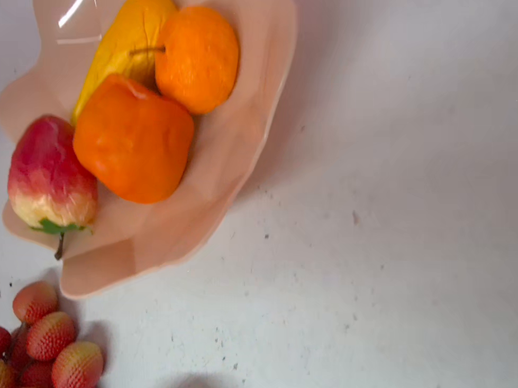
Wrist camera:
Should a rope on the mango be pulled rightwards to centre it in the frame?

yes

If you stood in front of the camera, facing it, which way, right or left, would you turn your head to look straight at the mango?

right

